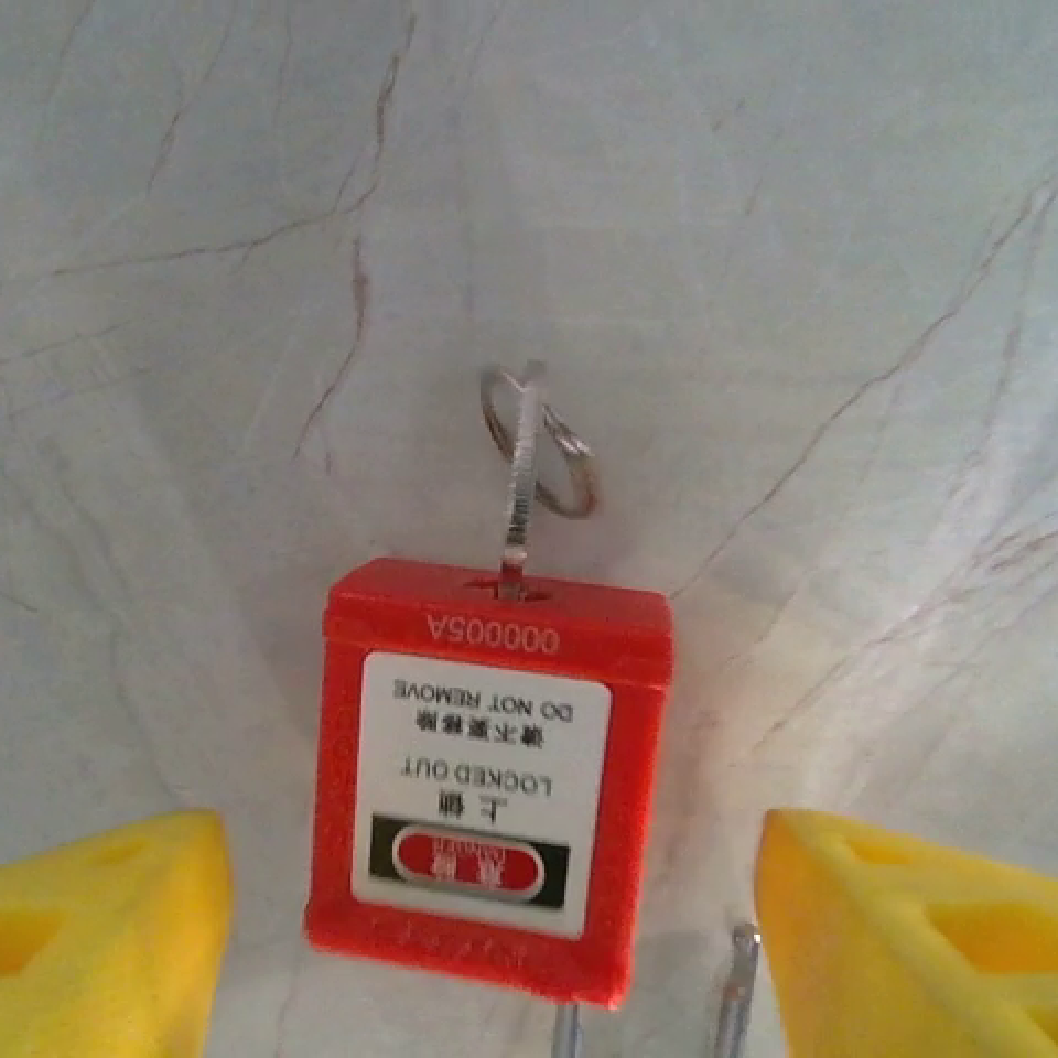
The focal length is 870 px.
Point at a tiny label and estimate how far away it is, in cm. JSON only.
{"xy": [481, 765], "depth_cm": 9.7}
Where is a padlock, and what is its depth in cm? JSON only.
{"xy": [494, 704], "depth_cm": 9.6}
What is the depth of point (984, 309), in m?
0.107
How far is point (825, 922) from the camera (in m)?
0.076
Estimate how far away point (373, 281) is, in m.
0.112
